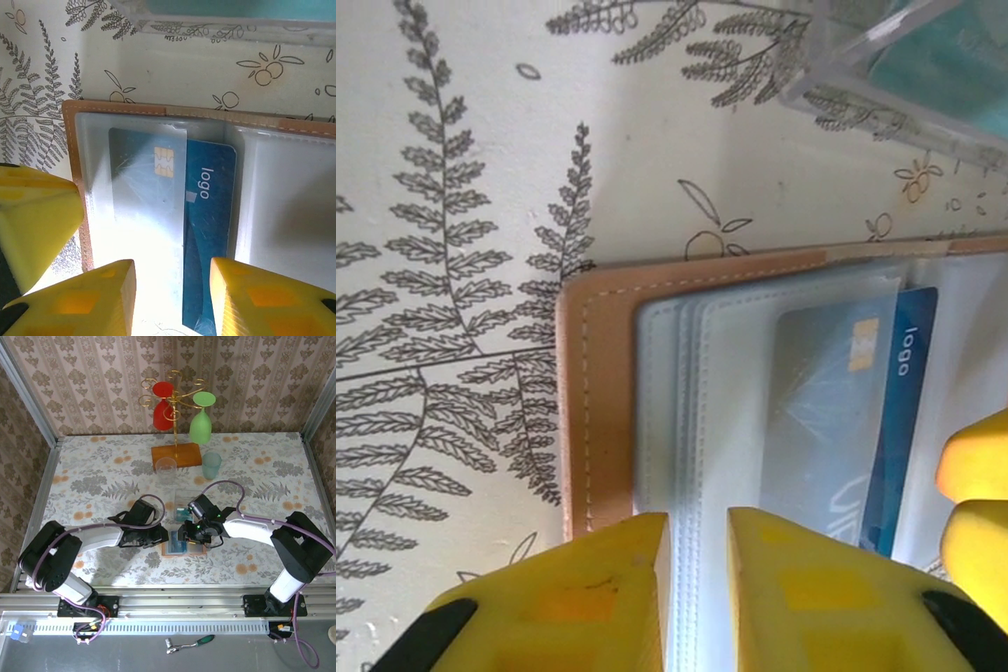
Judging by the wrist camera, the tool tip reaches alignment with the card holder at pixel (598, 406) by moving up.
To line up with the card holder at pixel (598, 406), the gripper must shift left.
The gripper's remaining advance to be level with the card holder at pixel (598, 406) is 0.6 centimeters.
